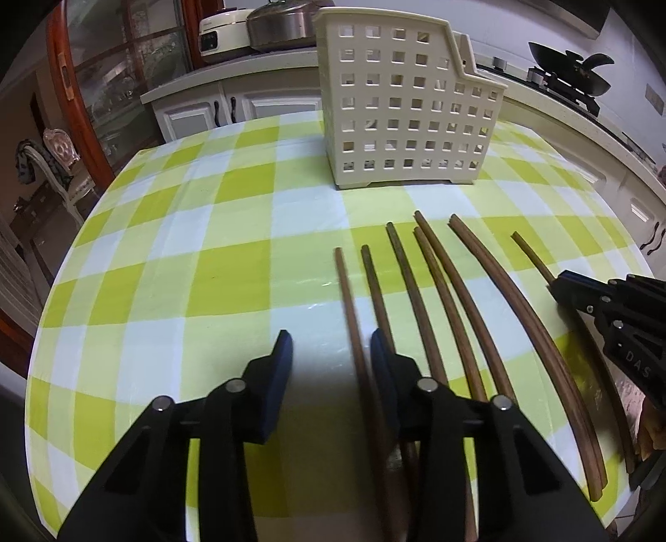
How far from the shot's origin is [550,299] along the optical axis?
0.137m

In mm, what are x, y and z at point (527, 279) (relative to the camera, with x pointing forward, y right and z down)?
(149, 143, 4)

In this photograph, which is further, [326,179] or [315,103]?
[315,103]

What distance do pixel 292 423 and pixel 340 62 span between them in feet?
0.680

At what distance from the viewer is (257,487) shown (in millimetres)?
87

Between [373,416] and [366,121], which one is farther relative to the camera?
[366,121]

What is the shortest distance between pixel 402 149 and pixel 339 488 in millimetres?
224

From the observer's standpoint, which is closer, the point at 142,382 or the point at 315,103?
the point at 142,382

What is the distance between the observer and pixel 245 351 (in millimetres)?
130

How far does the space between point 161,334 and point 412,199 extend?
21.4 centimetres

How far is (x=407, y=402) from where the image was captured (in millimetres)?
71

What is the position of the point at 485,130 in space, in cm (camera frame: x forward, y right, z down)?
(17.1, 13.5, -12.7)

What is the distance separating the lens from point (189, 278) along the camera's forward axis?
6.37 inches

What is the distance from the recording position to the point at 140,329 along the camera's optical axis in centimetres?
13.8

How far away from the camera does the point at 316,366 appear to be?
0.125 m

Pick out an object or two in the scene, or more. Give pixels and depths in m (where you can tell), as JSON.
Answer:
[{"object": "black wok", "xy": [570, 69]}, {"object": "chair", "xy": [62, 146]}, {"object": "green-and-white checked tablecloth", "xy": [207, 259], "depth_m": 0.172}, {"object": "cream perforated utensil basket", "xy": [399, 109], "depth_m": 0.153}, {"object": "steel pot", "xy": [283, 23]}, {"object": "rice cooker", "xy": [220, 35]}]

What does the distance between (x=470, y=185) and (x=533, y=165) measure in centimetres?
17.0

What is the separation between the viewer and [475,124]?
161 mm
